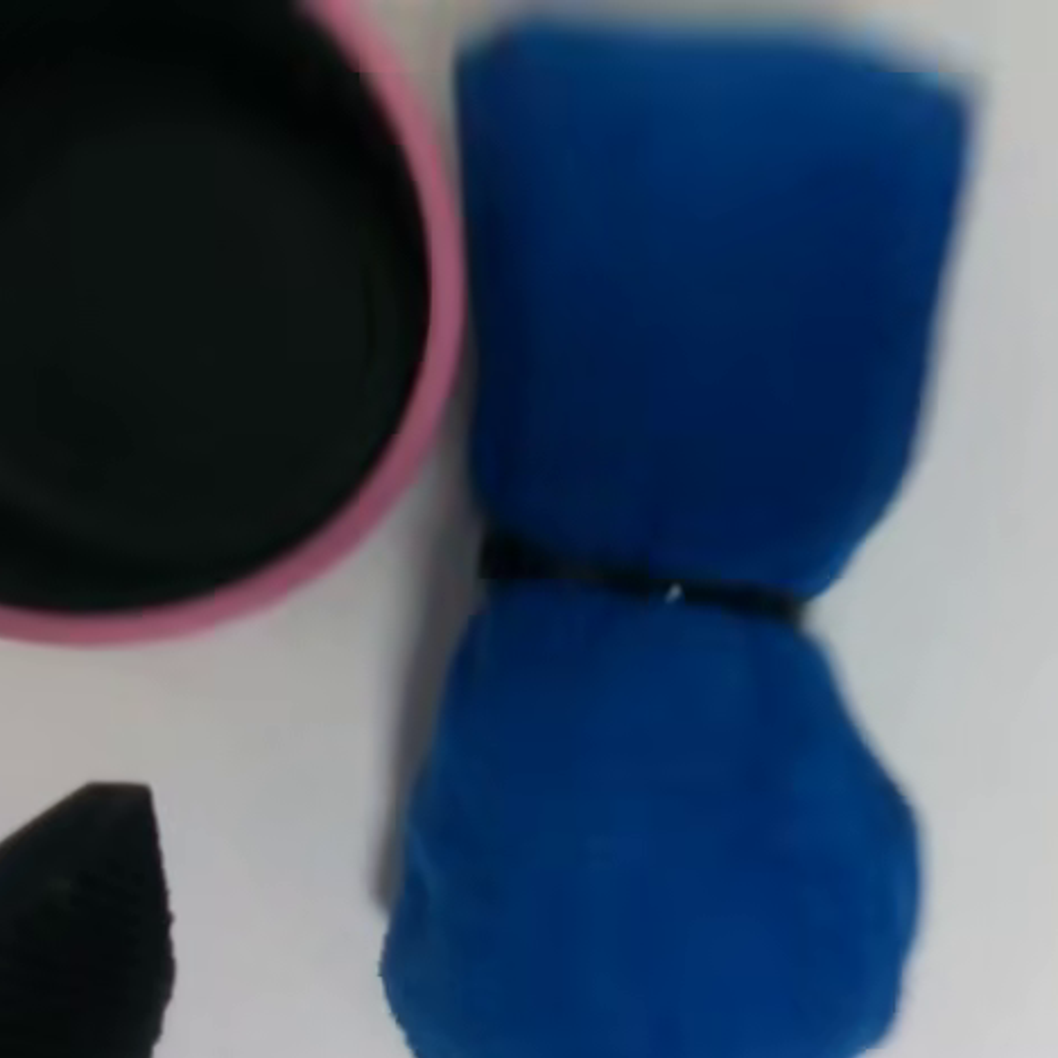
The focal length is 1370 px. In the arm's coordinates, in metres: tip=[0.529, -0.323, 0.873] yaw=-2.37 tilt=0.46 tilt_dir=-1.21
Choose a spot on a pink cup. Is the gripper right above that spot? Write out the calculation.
Pink cup: at (150, 319)
Where the gripper would land: (559, 779)
Gap right in the picture ~ -0.056 m
Gap up in the picture ~ 0.064 m
Picture right, in the arm's axes = (cos(yaw), sin(yaw)) = (cos(-2.37), sin(-2.37)) = (-0.717, -0.697)
Picture up, in the arm's axes = (-sin(yaw), cos(yaw)) = (0.697, -0.717)
Move = gap right * picture right + gap up * picture up = -0.056 * (-0.717, -0.697) + 0.064 * (0.697, -0.717) = (0.085, -0.007) m
Target = tip + move = (0.529, -0.323) + (0.085, -0.007) = (0.614, -0.330) m
Distance to move = sqrt(0.085**2 + (-0.007)**2) = 0.085 m
Lined up (within 0.02 m)? 0.085 >= 0.02, so no
